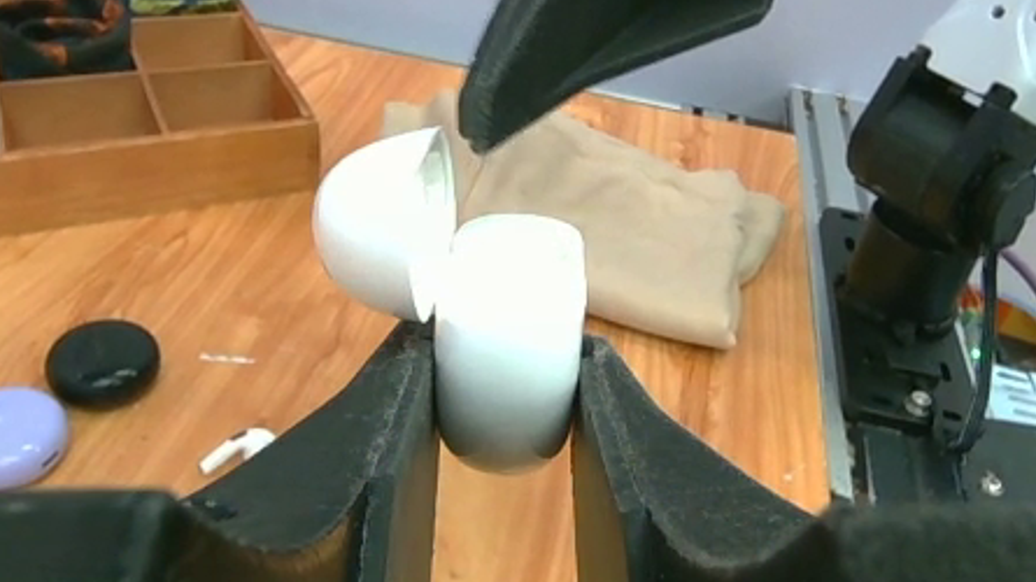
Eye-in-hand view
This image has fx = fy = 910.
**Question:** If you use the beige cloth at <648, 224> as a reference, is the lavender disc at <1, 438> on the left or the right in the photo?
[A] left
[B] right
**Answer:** A

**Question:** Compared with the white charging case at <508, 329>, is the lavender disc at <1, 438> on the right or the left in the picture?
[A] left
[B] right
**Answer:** A

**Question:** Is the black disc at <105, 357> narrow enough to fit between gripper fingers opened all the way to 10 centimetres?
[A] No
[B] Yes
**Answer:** B

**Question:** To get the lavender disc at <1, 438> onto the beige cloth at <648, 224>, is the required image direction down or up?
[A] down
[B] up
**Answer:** B

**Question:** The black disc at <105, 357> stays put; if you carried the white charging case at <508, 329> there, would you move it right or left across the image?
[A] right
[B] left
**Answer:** B

